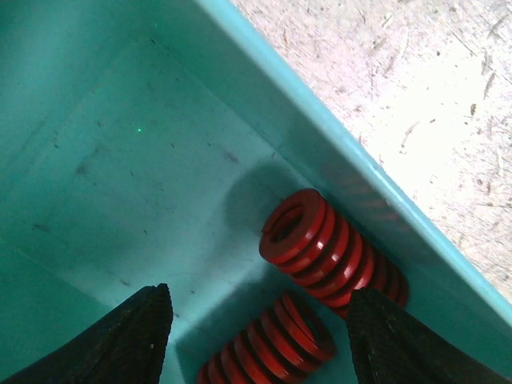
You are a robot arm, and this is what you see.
Am I, at my fingertips, closer than 20 centimetres to the teal bin at pixel x=158, y=130? Reply YES or NO.
YES
Along the gripper's pointing direction, how far is the fingertip plane from the large red spring at pixel x=308, y=240? Round it. Write numbers in words.
one centimetre
Test item: indicate whether the large red spring at pixel x=308, y=240 is located left or right of the gripper.
right
Up or down, in the image from the gripper's camera, to point the fingers at the large red spring at pixel x=308, y=240?
up
